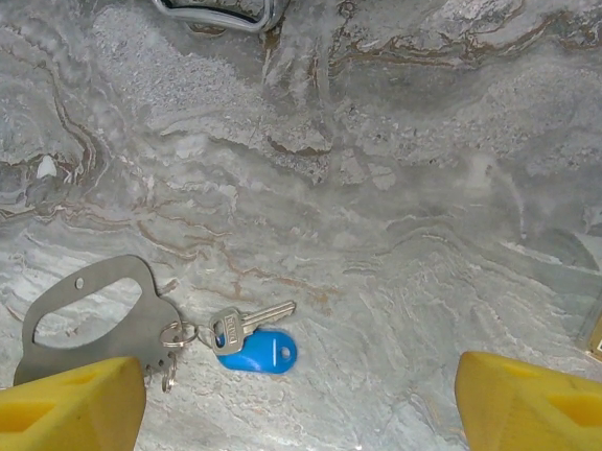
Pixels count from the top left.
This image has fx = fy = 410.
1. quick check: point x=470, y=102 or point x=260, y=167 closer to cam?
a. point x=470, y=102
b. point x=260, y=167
a.
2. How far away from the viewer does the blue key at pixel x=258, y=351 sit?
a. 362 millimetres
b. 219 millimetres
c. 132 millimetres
b.
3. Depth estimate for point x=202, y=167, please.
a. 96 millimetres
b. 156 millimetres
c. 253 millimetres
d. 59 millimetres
c.
